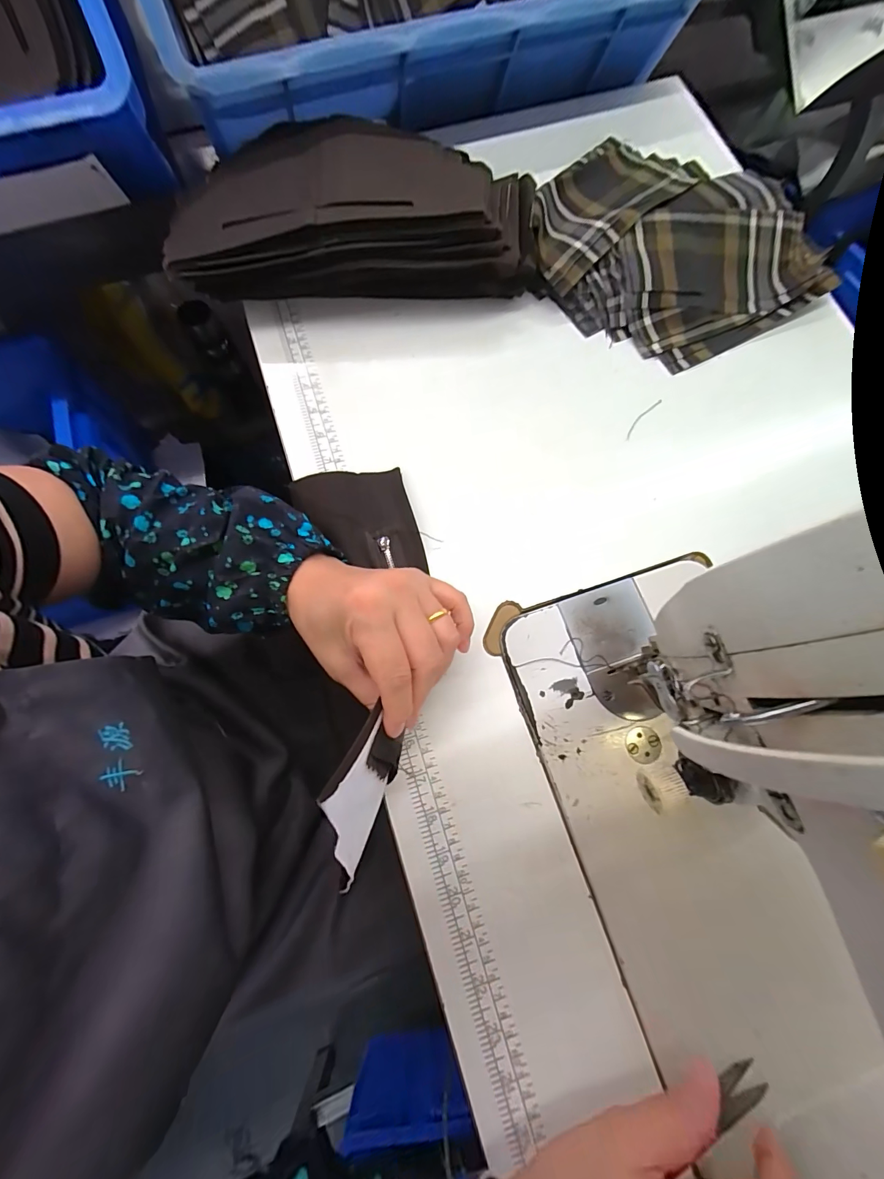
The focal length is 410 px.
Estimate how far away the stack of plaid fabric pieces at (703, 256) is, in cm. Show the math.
Edge pixels: (560, 308), (778, 183)
Physical size ≈ 23.6 cm
Size in the image = √((778 - 560)² + (308 - 183)²) = 251 px
Depth = focal length × physical size / size in the image = 410 × 23.6 / 251 = 38.5 cm
